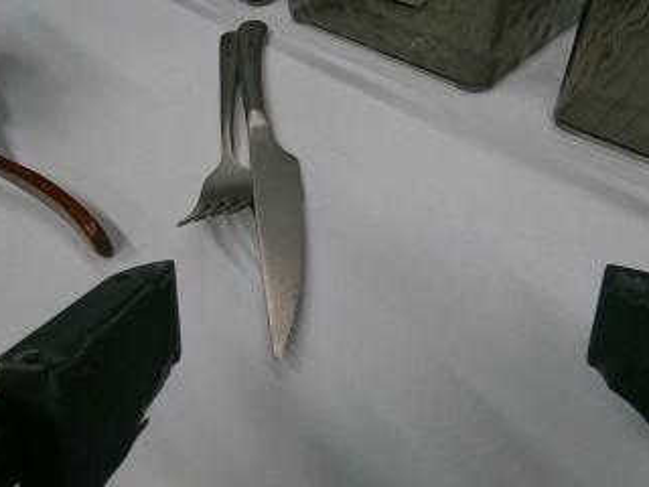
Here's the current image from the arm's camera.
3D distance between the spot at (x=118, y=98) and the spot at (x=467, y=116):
19 cm.
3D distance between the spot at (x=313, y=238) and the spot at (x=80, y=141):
15 cm.
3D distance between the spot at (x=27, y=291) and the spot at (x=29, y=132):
12 cm.
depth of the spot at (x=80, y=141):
23 cm.
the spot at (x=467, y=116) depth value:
20 cm.
